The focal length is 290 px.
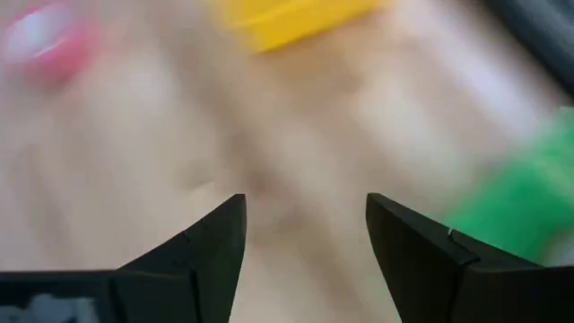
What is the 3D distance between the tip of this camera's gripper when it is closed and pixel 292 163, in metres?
0.12

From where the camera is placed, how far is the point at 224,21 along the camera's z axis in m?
0.26

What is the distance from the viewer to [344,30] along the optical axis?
25.1cm

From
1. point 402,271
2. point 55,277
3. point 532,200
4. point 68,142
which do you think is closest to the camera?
point 55,277

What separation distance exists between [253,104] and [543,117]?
9.03 inches

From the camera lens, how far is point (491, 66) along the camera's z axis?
0.24 metres

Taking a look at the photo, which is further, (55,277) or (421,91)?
(421,91)

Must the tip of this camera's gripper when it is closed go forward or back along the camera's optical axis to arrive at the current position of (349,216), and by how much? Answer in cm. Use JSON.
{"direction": "forward", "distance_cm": 10.9}

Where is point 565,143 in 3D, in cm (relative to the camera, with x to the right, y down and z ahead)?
(21.3, -1.3, 21.9)

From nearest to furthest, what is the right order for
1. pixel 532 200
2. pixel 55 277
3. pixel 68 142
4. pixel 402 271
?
pixel 55 277 < pixel 402 271 < pixel 532 200 < pixel 68 142

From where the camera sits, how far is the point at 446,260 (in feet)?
0.21

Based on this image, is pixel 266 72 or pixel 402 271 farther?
pixel 266 72

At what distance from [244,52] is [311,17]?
66mm

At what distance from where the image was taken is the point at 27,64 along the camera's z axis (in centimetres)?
26.3

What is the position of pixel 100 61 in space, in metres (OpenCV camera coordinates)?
(-0.166, -0.088, 0.259)

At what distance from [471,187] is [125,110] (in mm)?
285

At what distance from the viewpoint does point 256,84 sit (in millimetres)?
245

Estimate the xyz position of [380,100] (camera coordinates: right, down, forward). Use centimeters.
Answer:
(7.8, -4.8, 23.6)

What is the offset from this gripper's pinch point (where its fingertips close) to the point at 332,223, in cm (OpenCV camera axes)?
(2.5, 2.9, 10.9)

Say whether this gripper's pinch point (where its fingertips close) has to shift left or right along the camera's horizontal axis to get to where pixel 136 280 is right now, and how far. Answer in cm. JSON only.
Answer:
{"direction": "left", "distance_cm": 3.1}

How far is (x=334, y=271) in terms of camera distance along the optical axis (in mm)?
210

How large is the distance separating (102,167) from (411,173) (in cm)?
24.6

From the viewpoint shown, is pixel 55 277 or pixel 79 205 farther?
pixel 79 205

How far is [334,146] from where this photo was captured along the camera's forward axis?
0.23 meters

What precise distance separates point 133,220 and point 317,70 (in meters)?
0.19

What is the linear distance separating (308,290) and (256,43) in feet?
0.65

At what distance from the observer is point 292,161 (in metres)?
0.23
